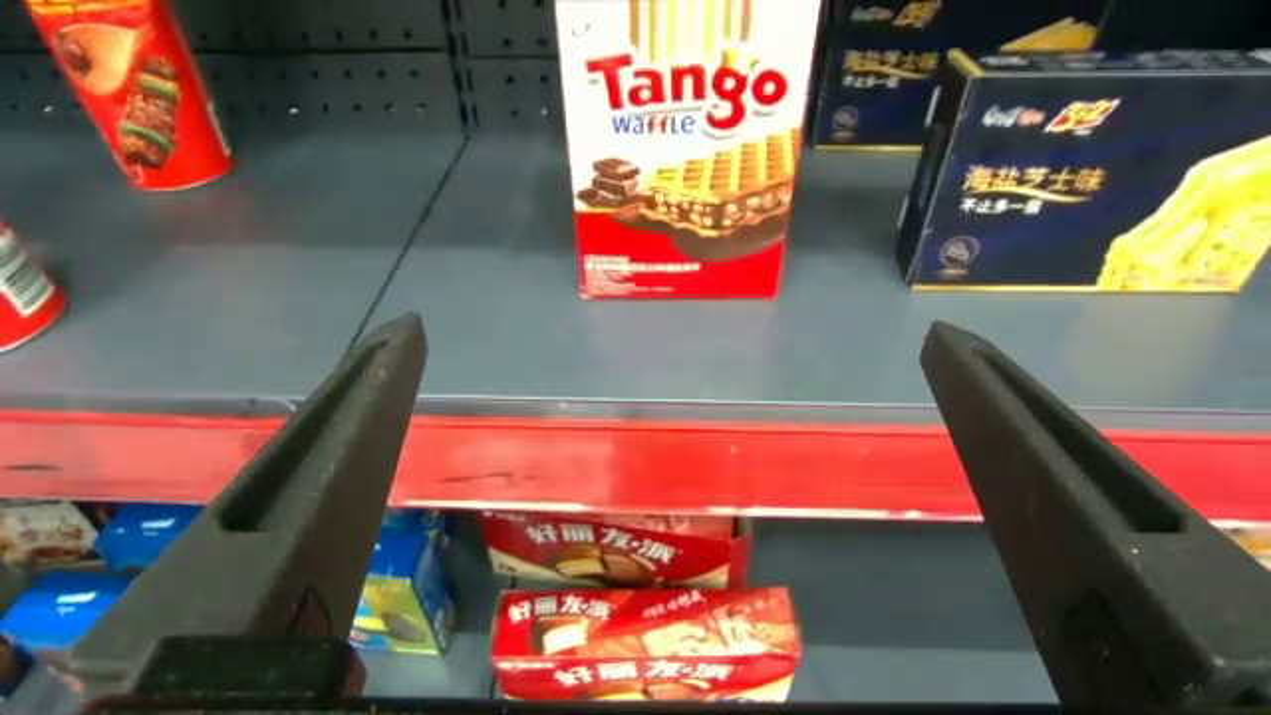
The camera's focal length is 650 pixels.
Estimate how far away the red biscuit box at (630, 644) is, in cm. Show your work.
Actual size ≈ 24.3 cm
Opposite edges: (493, 644), (799, 644)
Size in the image = 799 − 493 = 306 px
Distance from the camera = focal length × actual size / size in the image = 650 × 24.3 / 306 = 51.6 cm
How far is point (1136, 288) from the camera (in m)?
0.329
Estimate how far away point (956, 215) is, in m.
0.313
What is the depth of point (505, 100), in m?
0.479
